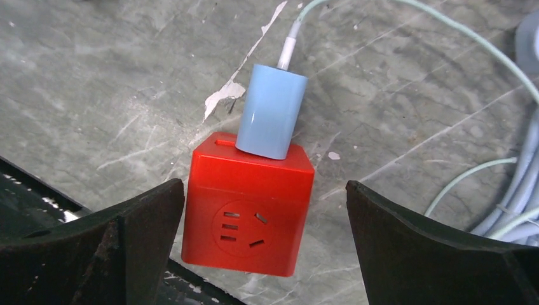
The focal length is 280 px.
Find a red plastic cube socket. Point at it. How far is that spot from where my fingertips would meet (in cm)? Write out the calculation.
Where the fingertips would meet: pixel (263, 186), depth ~ 14.9 cm
Red plastic cube socket: pixel (250, 189), depth ~ 12.9 cm
Ahead = object depth - fingertip depth = 12.9 - 14.9 = -2.0 cm
Right of the fingertips ~ -0.6 cm
Down from the fingertips ~ -0.1 cm
Straight-line distance = sqrt(ahead**2 + right**2 + down**2) = sqrt((-2.0)**2 + (-0.6)**2 + (-0.1)**2) = 2.1 cm
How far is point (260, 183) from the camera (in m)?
0.13
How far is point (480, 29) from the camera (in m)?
0.17
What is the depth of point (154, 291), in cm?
11.4
